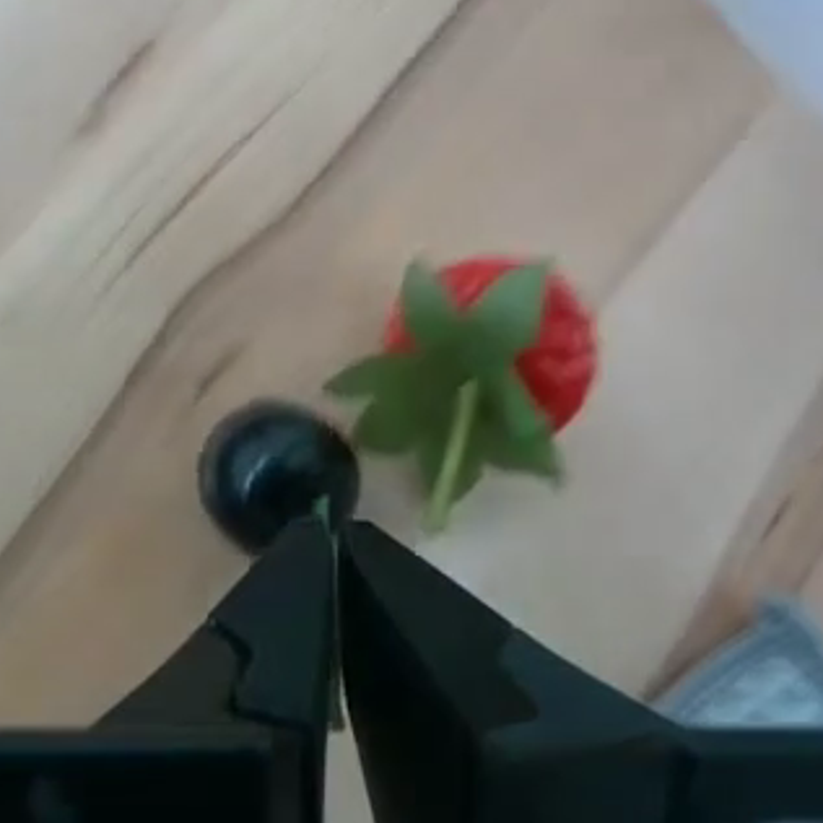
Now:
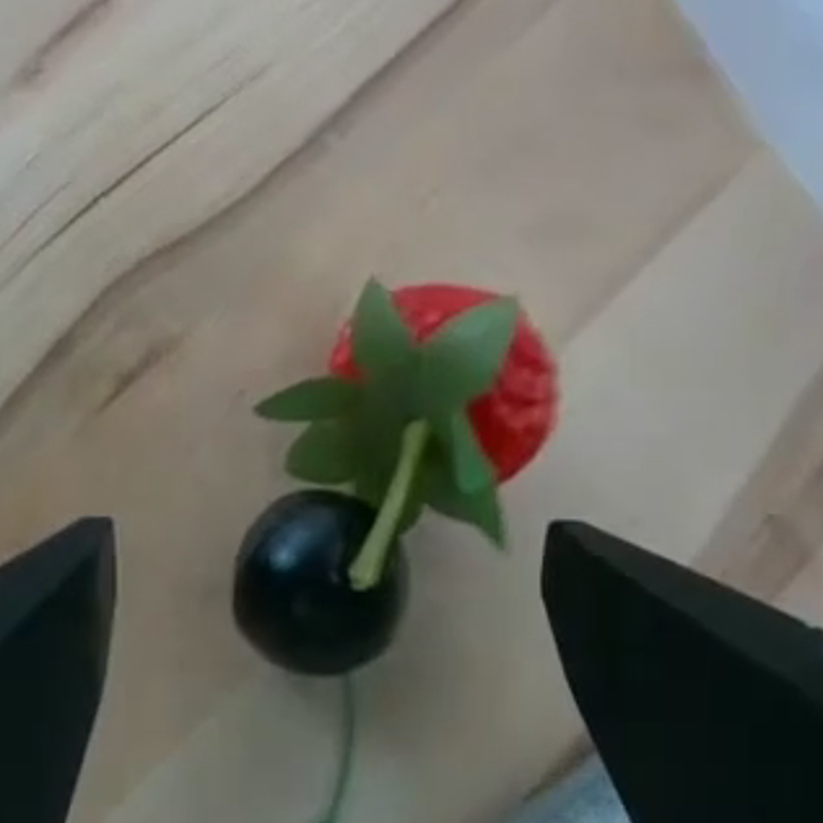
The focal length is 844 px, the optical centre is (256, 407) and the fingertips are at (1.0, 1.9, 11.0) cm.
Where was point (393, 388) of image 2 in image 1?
[442, 356]
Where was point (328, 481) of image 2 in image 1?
[393, 448]
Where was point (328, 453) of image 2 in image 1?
[390, 421]
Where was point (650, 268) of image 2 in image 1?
[683, 217]
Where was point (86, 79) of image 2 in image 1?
[143, 118]
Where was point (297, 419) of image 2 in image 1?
[361, 393]
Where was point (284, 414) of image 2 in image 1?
[349, 390]
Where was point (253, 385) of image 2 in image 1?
[318, 370]
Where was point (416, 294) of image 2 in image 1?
[455, 271]
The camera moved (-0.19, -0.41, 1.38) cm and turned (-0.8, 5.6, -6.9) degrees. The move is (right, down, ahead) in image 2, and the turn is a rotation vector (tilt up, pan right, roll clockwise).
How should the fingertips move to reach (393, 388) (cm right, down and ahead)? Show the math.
Match in image 1: (442, 356)
Lens distortion: small
With the camera's turn undone = (442, 356) rotated by (0.8, -5.6, 6.9) degrees = (363, 363)
Disparity in x = 363 - 393 = -30 px
Pixels from centre = 363 - 256 = 107 px
Depth = (focal length · move right - pixels from centre · move ahead) / disparity = (844 · (-0.19) - 107 · 1.38) / (-30) = (-160.36 - 147.66) / (-30) = -308.02 / (-30) = 10.3 cm
Right of the camera = (x - centre x) · depth / focal length = (393 - 256) · 10.3 / 844 = 1.7 cm
Down from the camera = (y - centre y) · depth / focal length = (388 - 407) · 10.3 / 844 = -0.2 cm
From the fingertips = (right, down, depth) - fingertips = (1.7, -0.2, 10.3) - (1.0, 1.9, 11.0) = (0.7, -2.1, -0.7) cm
Would the fingertips close on that exact spot? no
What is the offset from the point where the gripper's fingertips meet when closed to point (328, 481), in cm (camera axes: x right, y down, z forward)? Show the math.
Match in image 1: (393, 448)
Lens distortion: small
With the camera's turn undone = (393, 448) rotated by (0.8, -5.6, 6.9) degrees = (304, 447)
Disparity in y = 447 - 481 = -34 px
Pixels from centre = 447 - 407 = 40 px
Depth = (focal length · move down - pixels from centre · move ahead) / disparity = (844 · (-0.41) - 40 · 1.38) / (-34) = (-346.04 - 55.2) / (-34) = -401.24 / (-34) = 11.8 cm
Right of the camera = (x - centre x) · depth / focal length = (328 - 256) · 11.8 / 844 = 1.0 cm
Down from the camera = (y - centre y) · depth / focal length = (481 - 407) · 11.8 / 844 = 1.0 cm
From the fingertips = (right, down, depth) - fingertips = (1.0, 1.0, 11.8) - (1.0, 1.9, 11.0) = (0.0, -0.9, 0.8) cm
Would the fingertips close on that exact spot? maybe
